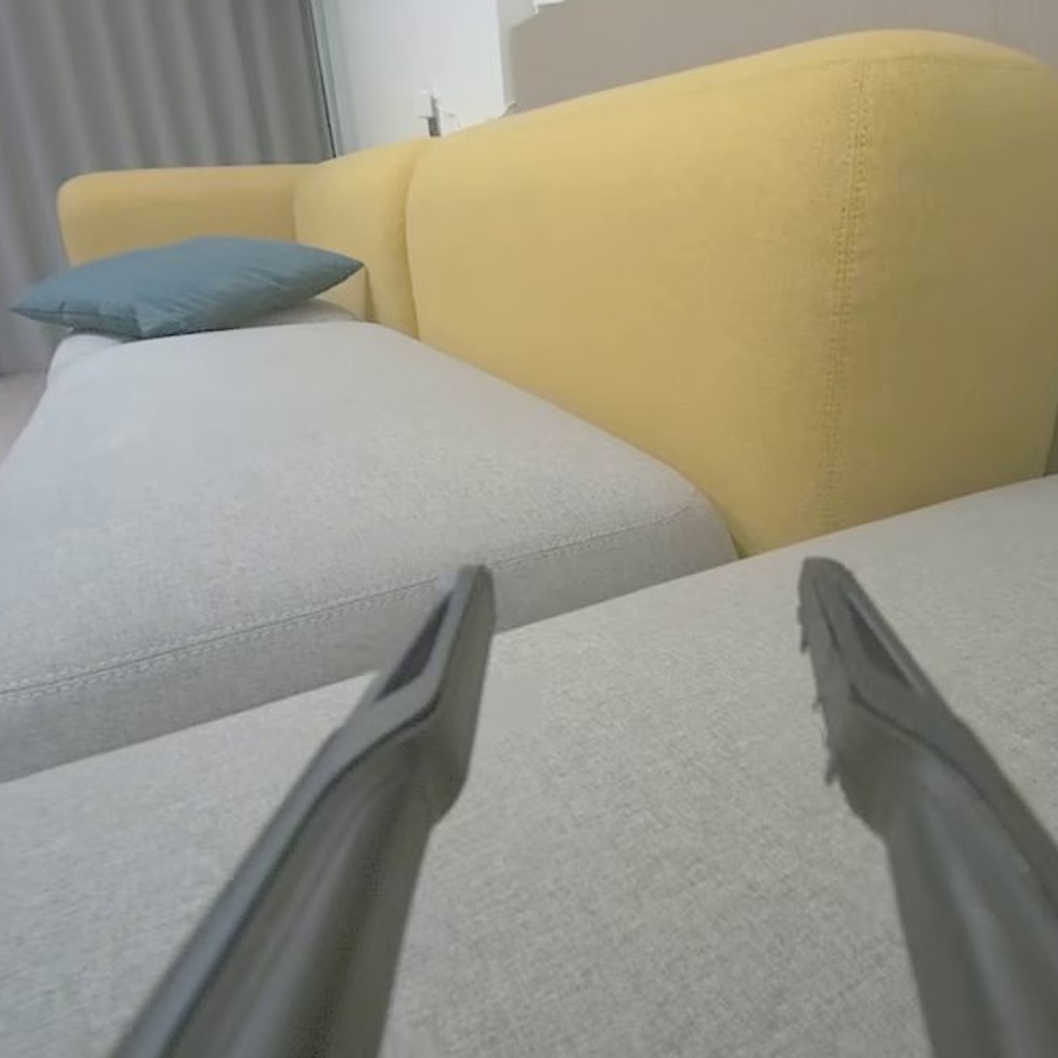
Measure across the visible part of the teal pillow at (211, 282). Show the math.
Real span: about 65.2 cm
Opposite edges: (14, 311), (357, 262)
Span in the image = sqrt((357 - 14)^2 + (311 - 262)^2) = 346 px
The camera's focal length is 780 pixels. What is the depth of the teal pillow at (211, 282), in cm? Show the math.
Distance = focal length * real span / span in the image = 780 * 65.2 / 346 = 147.0 cm
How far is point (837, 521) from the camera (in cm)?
62.5
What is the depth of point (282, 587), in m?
0.480
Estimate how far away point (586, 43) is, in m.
1.342
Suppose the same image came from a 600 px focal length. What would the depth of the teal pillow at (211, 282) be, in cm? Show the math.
Distance = focal length * real span / span in the image = 600 * 65.2 / 346 = 113.1 cm
